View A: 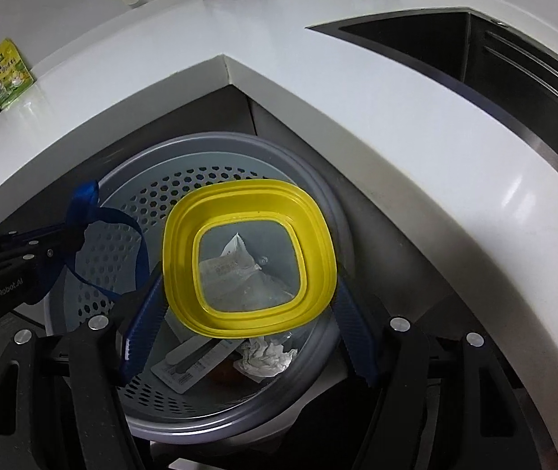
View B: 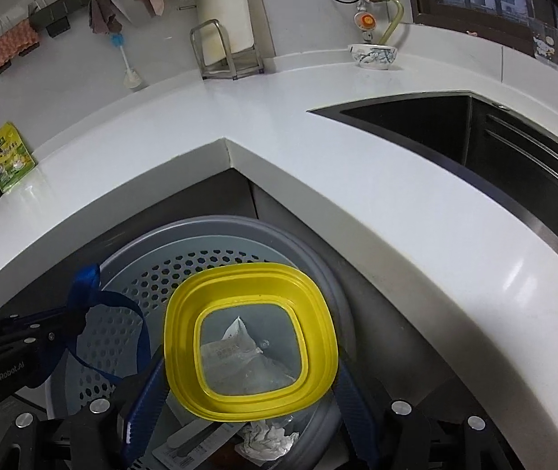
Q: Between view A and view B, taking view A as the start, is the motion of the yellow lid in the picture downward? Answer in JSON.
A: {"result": "yes"}
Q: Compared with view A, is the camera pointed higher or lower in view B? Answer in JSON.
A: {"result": "higher"}
